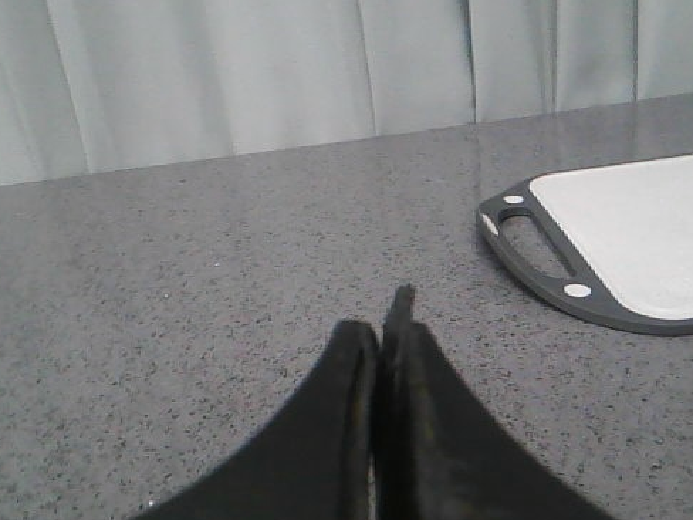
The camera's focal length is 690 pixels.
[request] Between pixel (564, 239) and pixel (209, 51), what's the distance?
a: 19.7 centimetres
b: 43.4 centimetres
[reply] b
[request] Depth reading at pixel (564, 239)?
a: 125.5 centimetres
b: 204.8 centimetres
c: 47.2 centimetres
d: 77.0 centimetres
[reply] c
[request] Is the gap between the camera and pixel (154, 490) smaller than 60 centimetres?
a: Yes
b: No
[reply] a
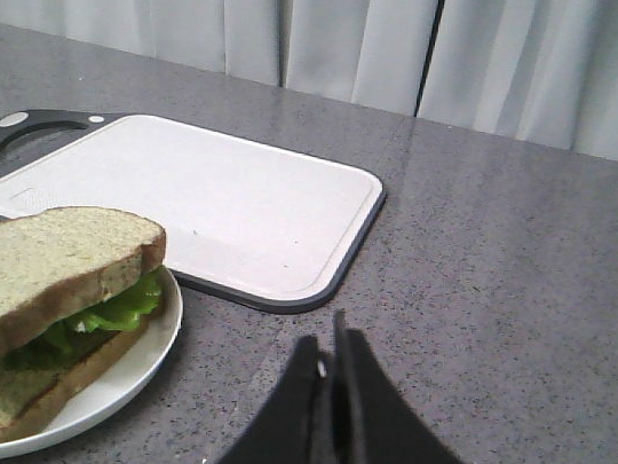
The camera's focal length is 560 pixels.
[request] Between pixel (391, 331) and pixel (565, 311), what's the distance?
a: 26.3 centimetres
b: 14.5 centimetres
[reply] b
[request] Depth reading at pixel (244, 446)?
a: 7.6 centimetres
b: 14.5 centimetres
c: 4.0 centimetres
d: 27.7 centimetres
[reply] a
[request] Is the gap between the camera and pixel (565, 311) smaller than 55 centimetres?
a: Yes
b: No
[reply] a
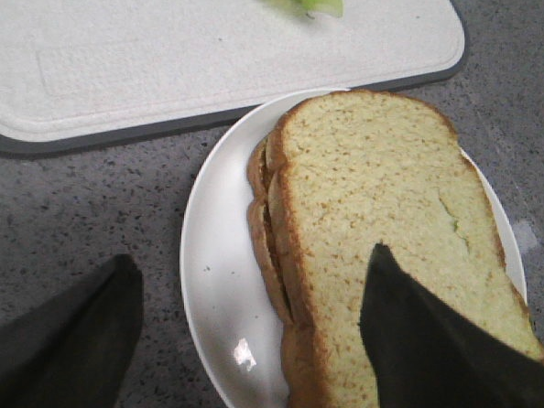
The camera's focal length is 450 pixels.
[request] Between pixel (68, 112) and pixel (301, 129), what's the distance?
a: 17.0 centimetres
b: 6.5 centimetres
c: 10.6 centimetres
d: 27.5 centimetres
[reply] c
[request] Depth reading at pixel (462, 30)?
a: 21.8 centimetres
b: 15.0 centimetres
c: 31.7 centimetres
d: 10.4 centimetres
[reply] c
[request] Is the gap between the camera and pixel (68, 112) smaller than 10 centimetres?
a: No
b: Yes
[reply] a
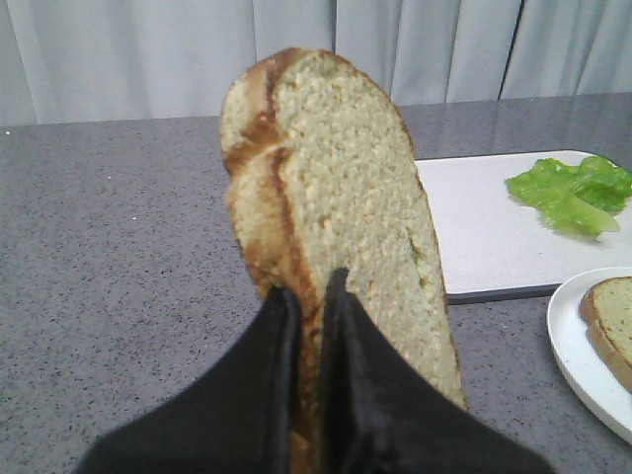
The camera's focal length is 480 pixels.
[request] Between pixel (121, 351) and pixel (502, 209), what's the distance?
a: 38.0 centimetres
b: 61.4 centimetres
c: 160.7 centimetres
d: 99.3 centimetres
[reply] a
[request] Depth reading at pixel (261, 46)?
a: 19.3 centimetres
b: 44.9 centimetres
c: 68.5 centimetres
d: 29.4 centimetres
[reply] c
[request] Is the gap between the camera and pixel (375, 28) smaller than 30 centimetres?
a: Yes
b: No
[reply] b
